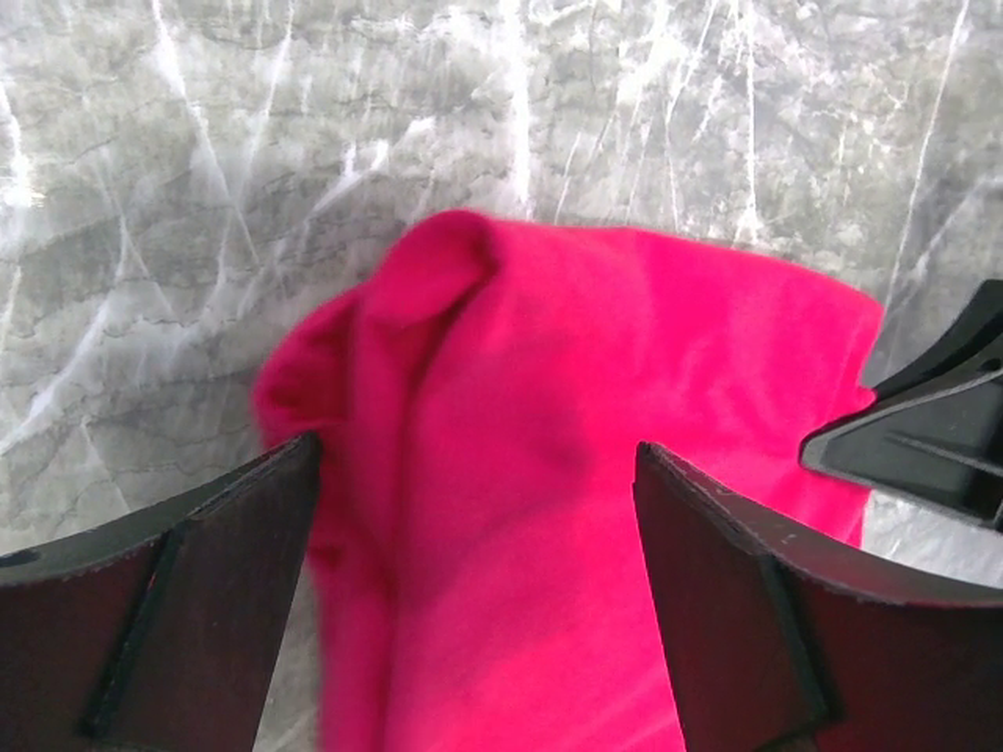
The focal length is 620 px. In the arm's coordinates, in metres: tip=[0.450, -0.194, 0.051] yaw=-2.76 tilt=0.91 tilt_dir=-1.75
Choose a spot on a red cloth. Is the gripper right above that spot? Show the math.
Red cloth: pixel (481, 387)
Spot straight below the gripper: (444, 439)
Gap right in the picture ≈ 0.011 m
Gap up in the picture ≈ 0.013 m
Picture right, in the arm's axes = (cos(yaw), sin(yaw)) = (cos(-2.76), sin(-2.76)) = (-0.928, -0.372)
Picture up, in the arm's axes = (-sin(yaw), cos(yaw)) = (0.372, -0.928)
Move = gap right × picture right + gap up × picture up = 0.011 × (-0.928, -0.372) + 0.013 × (0.372, -0.928) = (-0.005, -0.016) m
New position = tip + move = (0.450, -0.194) + (-0.005, -0.016) = (0.445, -0.210) m
Length of the move = √((-0.005)² + (-0.016)²) = 0.017 m
Lined up (within 0.02 m)? 0.017 < 0.02, so yes
